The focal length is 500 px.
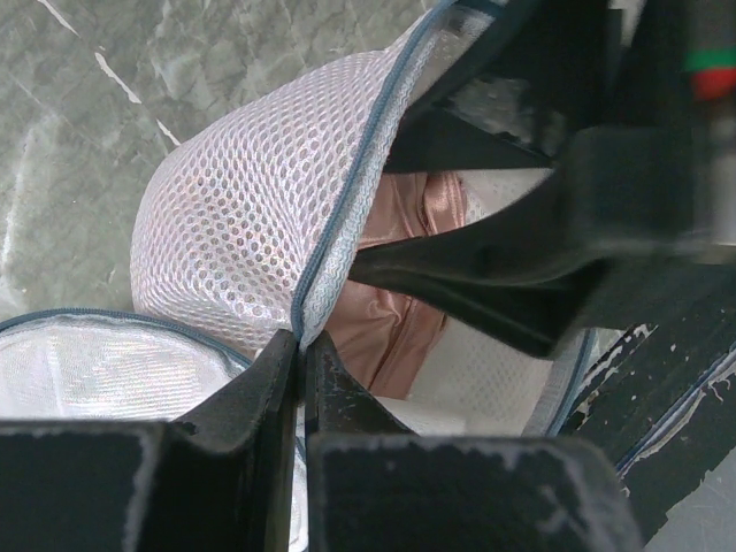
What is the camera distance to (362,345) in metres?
0.219

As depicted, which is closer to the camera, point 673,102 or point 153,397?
point 673,102

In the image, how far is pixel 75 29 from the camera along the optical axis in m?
0.226

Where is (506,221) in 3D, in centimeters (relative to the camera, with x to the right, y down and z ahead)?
(3.2, -1.3, 11.7)

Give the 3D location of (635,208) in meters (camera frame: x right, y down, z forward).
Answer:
(0.042, -0.011, 0.081)

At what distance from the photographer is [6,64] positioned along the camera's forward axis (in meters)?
0.219

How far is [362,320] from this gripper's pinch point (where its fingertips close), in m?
0.074

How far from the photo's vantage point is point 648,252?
0.084 meters

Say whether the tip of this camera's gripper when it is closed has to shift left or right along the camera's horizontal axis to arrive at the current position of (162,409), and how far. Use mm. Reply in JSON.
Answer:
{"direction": "left", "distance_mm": 57}

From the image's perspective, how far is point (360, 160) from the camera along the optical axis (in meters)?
0.127

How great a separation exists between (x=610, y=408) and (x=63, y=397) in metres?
0.309

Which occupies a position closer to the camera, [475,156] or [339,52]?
[475,156]

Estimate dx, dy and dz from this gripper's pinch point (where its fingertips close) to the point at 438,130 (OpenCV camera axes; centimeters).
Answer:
(4.2, -6.7, 2.2)

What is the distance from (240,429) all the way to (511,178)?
0.157 meters

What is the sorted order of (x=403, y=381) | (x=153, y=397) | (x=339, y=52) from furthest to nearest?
(x=339, y=52), (x=403, y=381), (x=153, y=397)

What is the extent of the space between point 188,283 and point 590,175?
11.3 centimetres

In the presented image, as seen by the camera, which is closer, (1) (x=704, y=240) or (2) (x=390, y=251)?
(1) (x=704, y=240)

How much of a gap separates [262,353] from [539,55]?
0.108m

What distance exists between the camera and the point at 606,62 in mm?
139

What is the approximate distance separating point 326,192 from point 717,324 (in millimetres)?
320

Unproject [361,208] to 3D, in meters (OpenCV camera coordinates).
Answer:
(-0.002, -0.017, 0.124)

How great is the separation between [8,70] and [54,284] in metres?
0.103

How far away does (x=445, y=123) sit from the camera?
166 mm

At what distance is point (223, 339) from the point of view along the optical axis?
0.500 ft

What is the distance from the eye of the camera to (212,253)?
0.472 feet

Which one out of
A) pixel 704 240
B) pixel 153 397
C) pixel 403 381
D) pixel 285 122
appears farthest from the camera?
pixel 403 381

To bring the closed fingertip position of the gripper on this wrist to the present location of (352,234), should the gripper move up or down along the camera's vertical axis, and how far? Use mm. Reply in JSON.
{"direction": "up", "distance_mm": 29}
